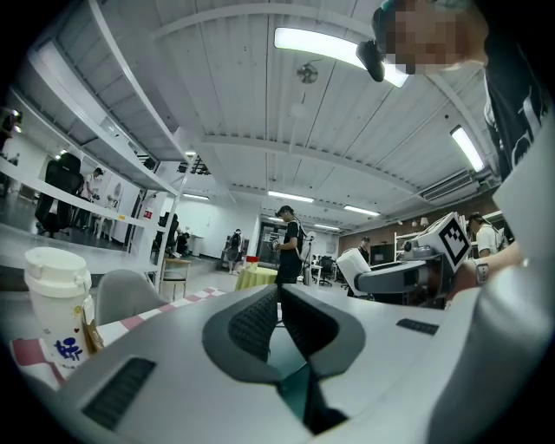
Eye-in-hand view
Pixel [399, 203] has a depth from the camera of 3.17 meters.
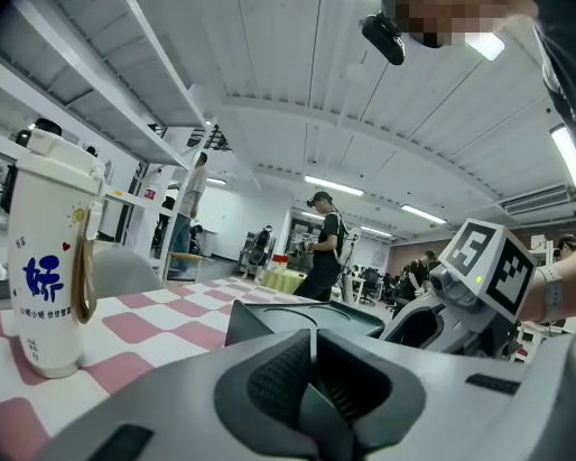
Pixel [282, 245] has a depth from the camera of 4.71 meters.
